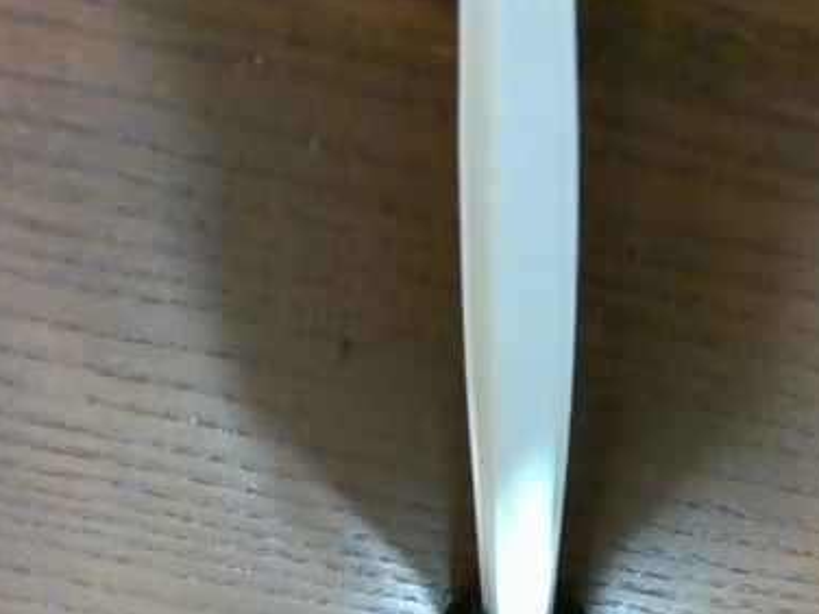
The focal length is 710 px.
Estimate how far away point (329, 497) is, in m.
0.085
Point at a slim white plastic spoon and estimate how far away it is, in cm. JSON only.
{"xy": [517, 62], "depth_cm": 6.1}
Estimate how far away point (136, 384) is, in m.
0.078
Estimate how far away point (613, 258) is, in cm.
7.0
